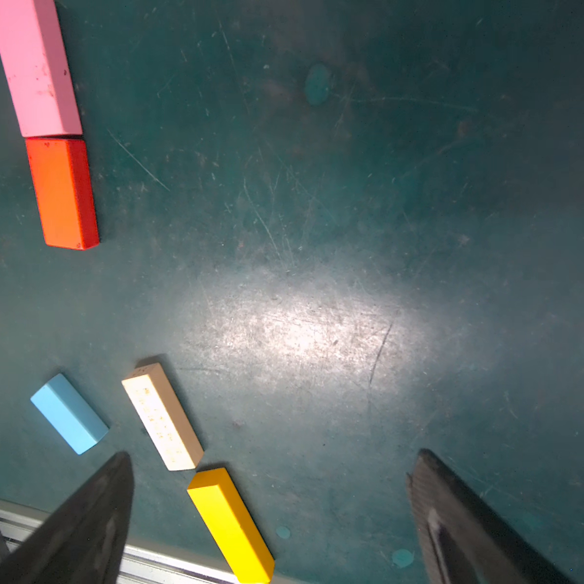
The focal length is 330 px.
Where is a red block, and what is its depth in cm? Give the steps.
Location: (58, 156)
Edges: (36, 196), (91, 187)
Apparent span = sqrt((91 - 36)^2 + (196 - 187)^2) = 56 px
Real span ≈ 3.3 cm
Depth = focal length * real span / apparent span = 330 * 3.3 / 56 = 19.4 cm
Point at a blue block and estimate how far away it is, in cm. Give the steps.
Location: (61, 404)
Edges: (44, 385), (95, 443)
Apparent span = sqrt((95 - 44)^2 + (443 - 385)^2) = 77 px
Real span ≈ 5.8 cm
Depth = focal length * real span / apparent span = 330 * 5.8 / 77 = 24.9 cm
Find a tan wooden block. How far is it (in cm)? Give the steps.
Location: (148, 388)
Edges: (138, 368), (190, 469)
Apparent span = sqrt((190 - 138)^2 + (469 - 368)^2) = 114 px
Real span ≈ 8.0 cm
Depth = focal length * real span / apparent span = 330 * 8.0 / 114 = 23.2 cm
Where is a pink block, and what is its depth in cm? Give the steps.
Location: (25, 23)
Edges: (5, 73), (66, 59)
Apparent span = sqrt((66 - 5)^2 + (73 - 59)^2) = 63 px
Real span ≈ 3.3 cm
Depth = focal length * real span / apparent span = 330 * 3.3 / 63 = 17.3 cm
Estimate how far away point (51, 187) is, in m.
0.192
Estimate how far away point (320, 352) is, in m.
0.196
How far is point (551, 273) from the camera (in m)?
0.153
